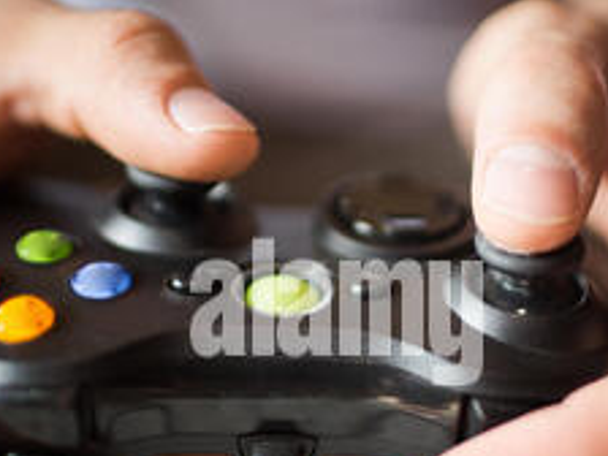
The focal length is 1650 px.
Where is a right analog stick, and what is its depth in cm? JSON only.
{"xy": [533, 278], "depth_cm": 32.9}
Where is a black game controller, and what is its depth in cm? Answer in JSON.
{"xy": [245, 332], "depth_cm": 32.7}
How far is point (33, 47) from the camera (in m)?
0.37
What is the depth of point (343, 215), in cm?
36.2
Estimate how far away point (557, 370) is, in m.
0.32
